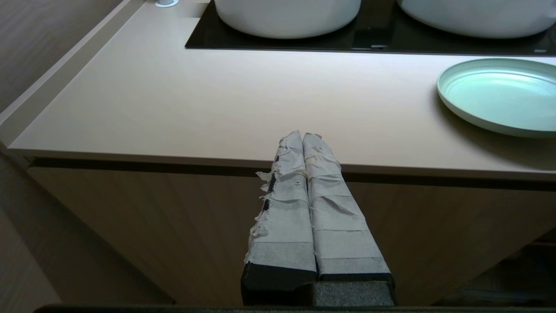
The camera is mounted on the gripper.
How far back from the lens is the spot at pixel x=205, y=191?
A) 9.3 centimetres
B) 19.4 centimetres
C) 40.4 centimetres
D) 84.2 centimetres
C
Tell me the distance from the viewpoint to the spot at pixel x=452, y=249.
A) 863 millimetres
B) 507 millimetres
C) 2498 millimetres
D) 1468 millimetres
B
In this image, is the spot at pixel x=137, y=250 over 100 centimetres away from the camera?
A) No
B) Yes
A
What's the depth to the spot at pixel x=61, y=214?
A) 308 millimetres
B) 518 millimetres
B
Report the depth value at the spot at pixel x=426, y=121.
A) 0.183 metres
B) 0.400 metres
B
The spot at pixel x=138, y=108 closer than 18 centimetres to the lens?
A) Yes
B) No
B
